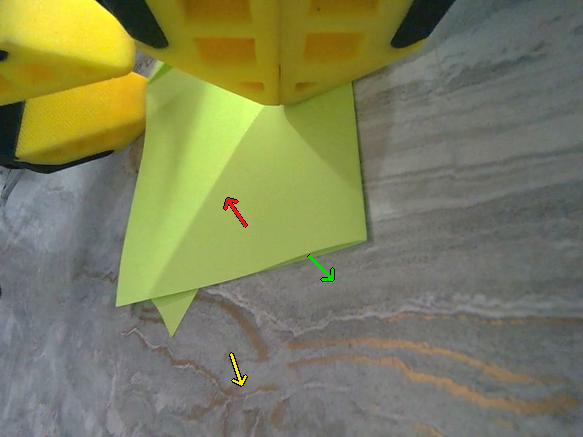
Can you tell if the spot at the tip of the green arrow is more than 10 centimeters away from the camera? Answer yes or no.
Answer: no
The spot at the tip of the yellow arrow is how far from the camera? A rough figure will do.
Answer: 8 centimeters
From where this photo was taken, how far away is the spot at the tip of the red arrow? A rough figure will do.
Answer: 10 centimeters
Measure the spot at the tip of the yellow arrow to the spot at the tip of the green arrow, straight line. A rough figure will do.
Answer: 3 centimeters
